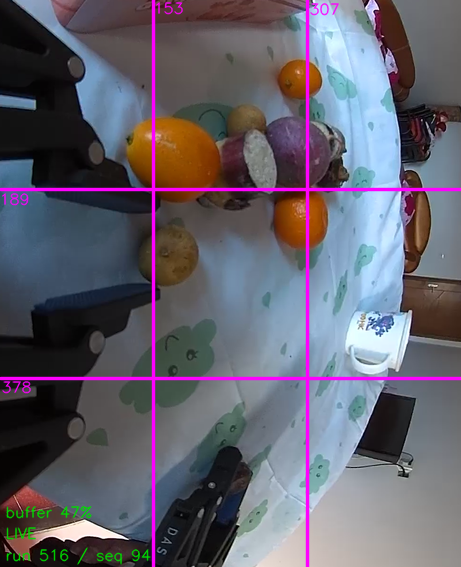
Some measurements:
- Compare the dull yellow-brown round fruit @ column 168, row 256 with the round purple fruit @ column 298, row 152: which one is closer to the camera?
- the dull yellow-brown round fruit
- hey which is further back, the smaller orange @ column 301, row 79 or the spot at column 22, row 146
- the smaller orange @ column 301, row 79
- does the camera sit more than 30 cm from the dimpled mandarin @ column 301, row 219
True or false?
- false
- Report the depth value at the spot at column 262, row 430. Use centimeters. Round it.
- around 25 cm
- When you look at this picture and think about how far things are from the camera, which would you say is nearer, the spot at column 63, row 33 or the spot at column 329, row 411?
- the spot at column 63, row 33
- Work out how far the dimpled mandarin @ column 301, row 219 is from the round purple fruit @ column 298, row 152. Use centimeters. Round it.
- around 5 cm
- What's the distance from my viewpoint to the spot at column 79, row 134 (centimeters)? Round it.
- around 6 cm
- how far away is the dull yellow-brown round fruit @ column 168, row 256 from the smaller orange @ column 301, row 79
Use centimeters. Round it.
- around 18 cm
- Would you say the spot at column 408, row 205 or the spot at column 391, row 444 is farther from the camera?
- the spot at column 408, row 205
